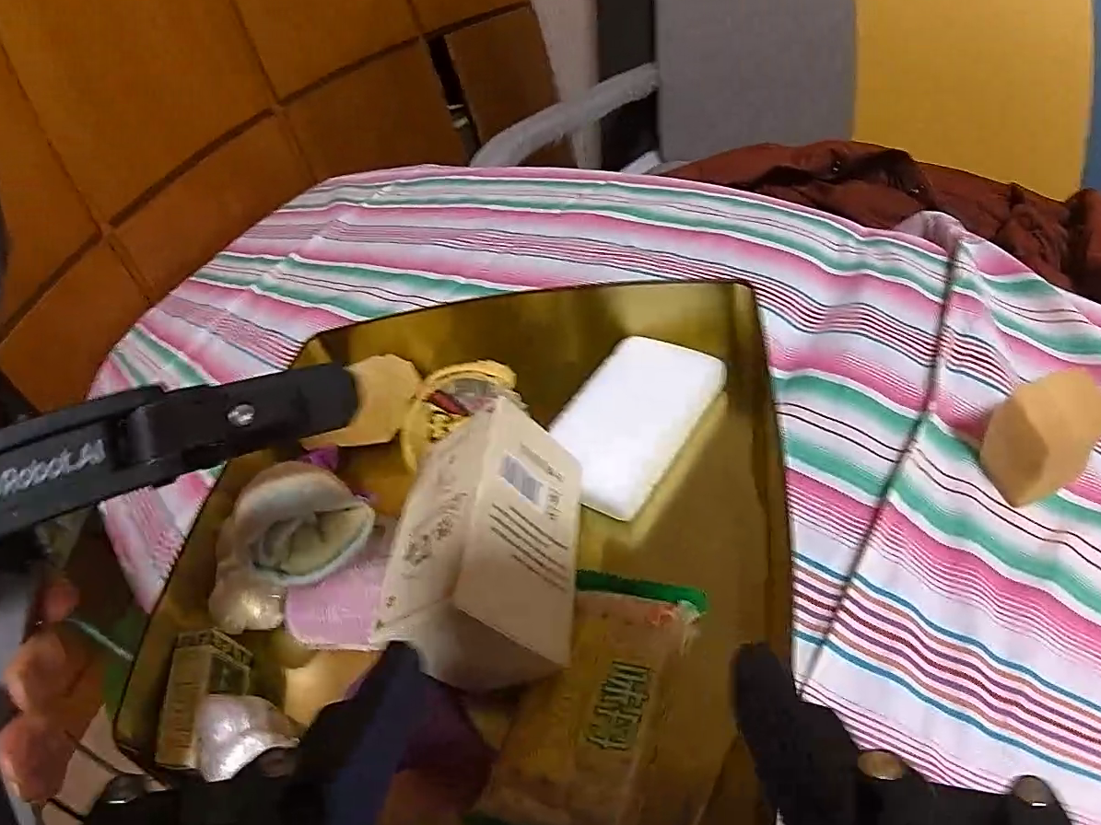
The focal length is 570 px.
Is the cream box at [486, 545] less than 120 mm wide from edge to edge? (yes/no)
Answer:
yes
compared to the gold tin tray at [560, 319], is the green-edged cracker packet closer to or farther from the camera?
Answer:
closer
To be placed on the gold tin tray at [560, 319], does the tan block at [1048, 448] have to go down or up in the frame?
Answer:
up
